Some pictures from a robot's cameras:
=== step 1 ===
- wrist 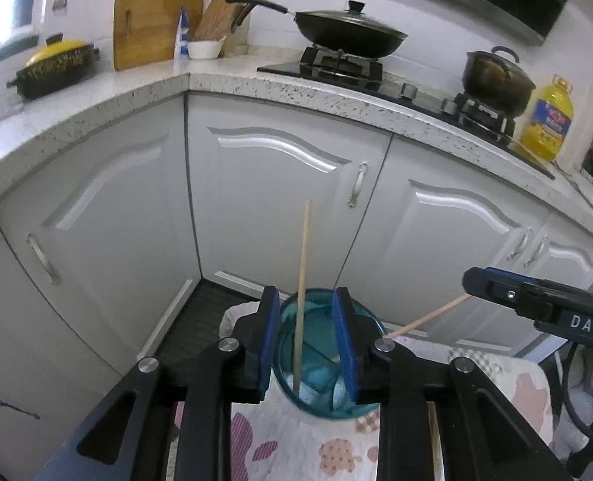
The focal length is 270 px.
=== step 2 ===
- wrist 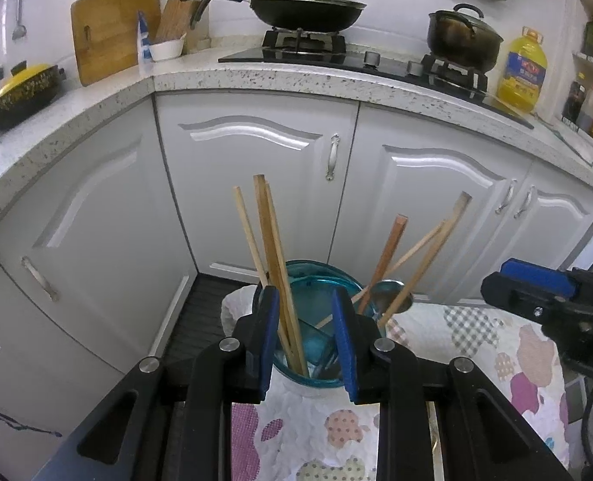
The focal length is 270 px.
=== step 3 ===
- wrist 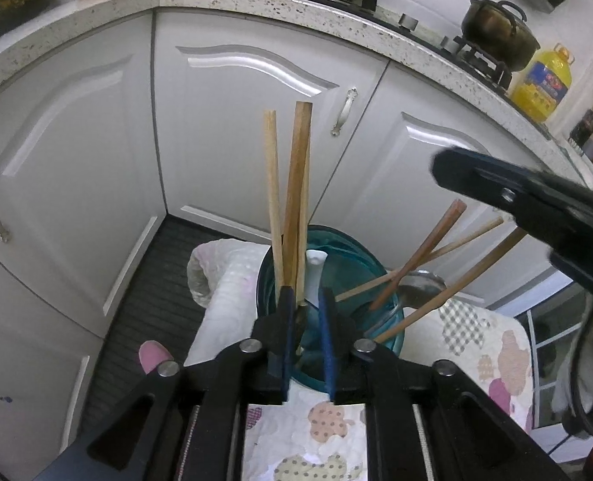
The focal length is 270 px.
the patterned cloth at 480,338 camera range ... 34 centimetres
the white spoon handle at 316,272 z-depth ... 19 centimetres
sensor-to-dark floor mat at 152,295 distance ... 72 centimetres
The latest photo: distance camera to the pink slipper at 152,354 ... 60 centimetres
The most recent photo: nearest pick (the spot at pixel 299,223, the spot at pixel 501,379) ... The spot at pixel 299,223
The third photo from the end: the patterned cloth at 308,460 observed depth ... 23 centimetres
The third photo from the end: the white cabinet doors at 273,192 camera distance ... 61 centimetres
